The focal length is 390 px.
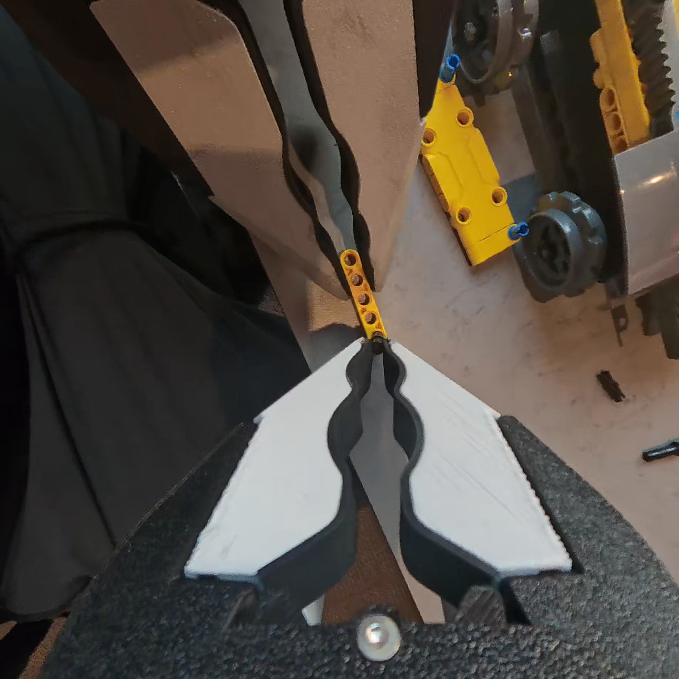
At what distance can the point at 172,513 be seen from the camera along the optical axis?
73 mm

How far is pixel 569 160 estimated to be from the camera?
150mm

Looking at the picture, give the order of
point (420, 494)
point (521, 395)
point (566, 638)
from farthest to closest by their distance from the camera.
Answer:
point (521, 395) → point (420, 494) → point (566, 638)

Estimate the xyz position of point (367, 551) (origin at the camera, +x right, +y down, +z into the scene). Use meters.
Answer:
(0.073, 0.549, 0.954)

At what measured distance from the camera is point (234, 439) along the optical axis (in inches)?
3.59

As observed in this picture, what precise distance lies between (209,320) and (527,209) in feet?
0.68

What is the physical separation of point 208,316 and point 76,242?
8.4 cm

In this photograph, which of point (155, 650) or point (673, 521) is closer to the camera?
point (155, 650)

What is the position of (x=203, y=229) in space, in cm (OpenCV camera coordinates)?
(-10.5, -8.3, 33.8)

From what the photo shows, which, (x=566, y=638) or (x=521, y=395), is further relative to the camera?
(x=521, y=395)

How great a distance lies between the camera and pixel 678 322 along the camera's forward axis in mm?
142

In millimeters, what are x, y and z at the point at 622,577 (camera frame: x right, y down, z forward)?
(45, 38, 54)

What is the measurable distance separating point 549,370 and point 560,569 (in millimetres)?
135

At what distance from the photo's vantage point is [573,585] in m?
0.05

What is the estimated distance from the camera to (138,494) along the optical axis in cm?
25.3

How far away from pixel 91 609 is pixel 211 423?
0.21 m

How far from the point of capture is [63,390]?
0.25 m

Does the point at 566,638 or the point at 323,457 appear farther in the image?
the point at 323,457

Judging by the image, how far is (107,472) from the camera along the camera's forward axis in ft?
0.82

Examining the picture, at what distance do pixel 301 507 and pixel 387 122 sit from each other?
99 millimetres

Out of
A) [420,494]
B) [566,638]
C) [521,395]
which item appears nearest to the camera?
[566,638]

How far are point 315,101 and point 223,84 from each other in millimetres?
22

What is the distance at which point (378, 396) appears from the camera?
0.559 feet
